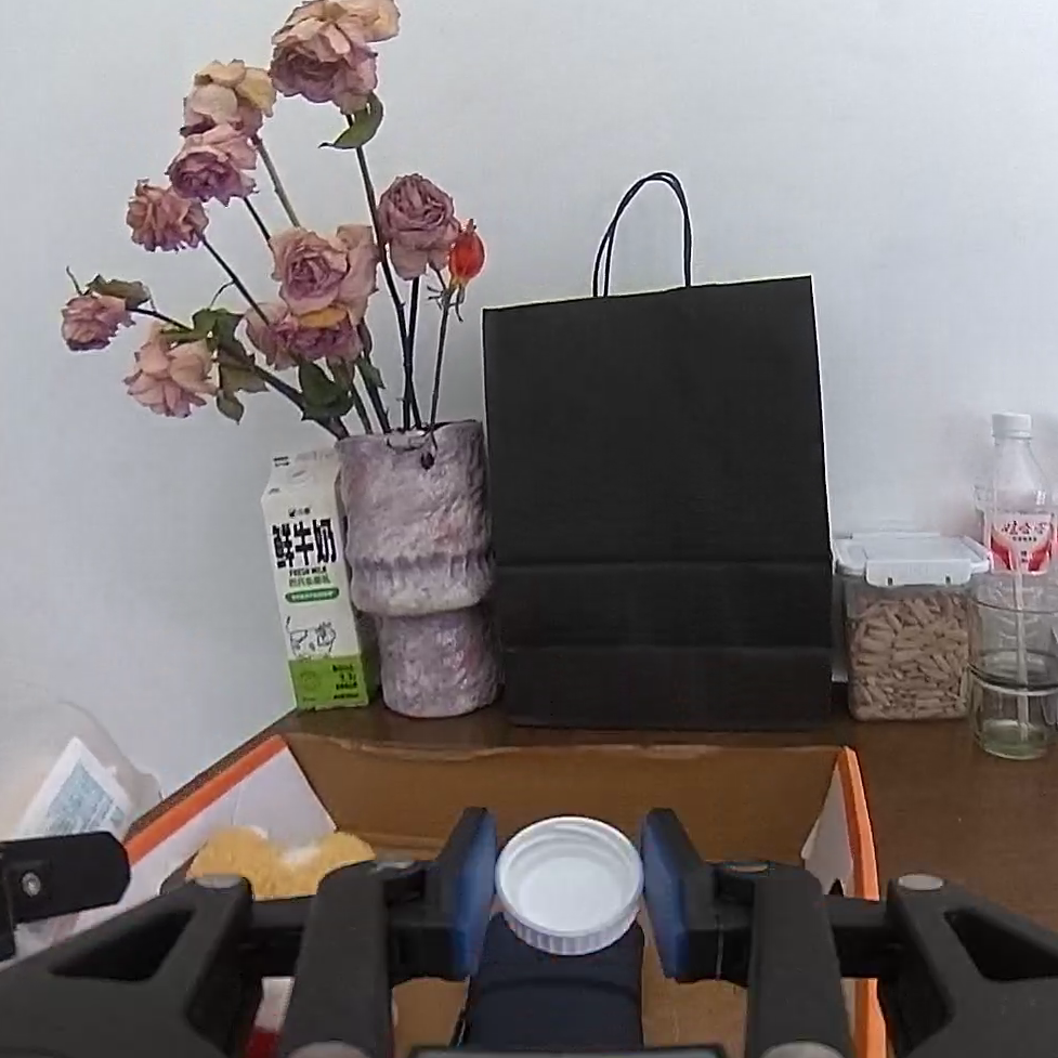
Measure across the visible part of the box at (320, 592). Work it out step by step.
Physical span ≈ 23.6 cm
Opposite edges: (298, 453), (340, 707)
Span in pixels = √((340 − 298)² + (707 − 453)²) = 257 px
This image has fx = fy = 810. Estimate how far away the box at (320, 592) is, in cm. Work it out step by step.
Distance = focal length × physical span ÷ span in pixels = 810 × 23.6 ÷ 257 = 74.4 cm
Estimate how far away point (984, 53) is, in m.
0.484
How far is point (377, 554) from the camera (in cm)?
64.0
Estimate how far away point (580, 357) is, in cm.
57.4
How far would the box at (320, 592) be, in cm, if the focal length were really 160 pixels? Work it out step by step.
Distance = focal length × physical span ÷ span in pixels = 160 × 23.6 ÷ 257 = 14.7 cm
